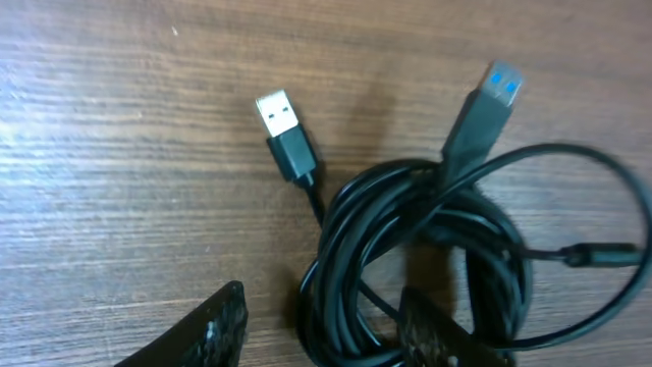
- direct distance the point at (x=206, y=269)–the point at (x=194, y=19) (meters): 0.093
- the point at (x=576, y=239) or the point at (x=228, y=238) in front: point at (x=228, y=238)
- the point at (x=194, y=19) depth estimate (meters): 0.123
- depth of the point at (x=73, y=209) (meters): 0.109
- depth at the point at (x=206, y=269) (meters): 0.119
